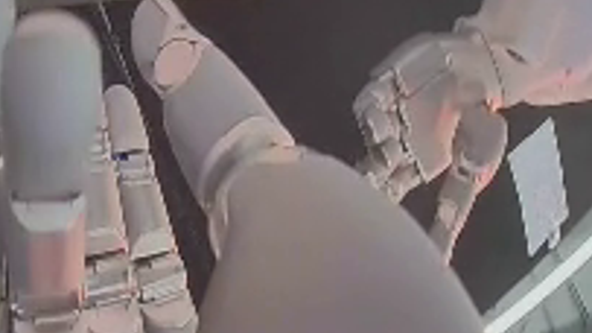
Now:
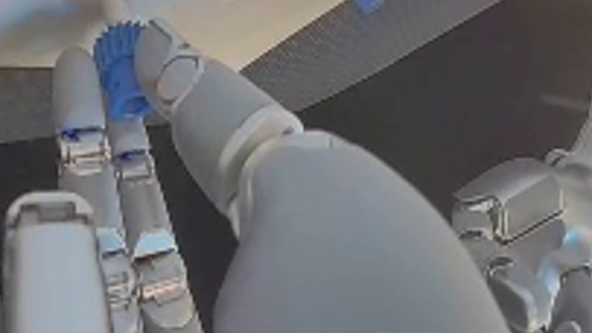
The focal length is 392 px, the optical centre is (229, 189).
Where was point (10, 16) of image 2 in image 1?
out of view
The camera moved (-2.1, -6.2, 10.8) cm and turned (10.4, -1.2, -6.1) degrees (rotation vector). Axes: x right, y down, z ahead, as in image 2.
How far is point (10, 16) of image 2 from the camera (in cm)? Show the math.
Match in image 1: out of view, so can't triangulate
Depth by eye ≈ 10.8 cm
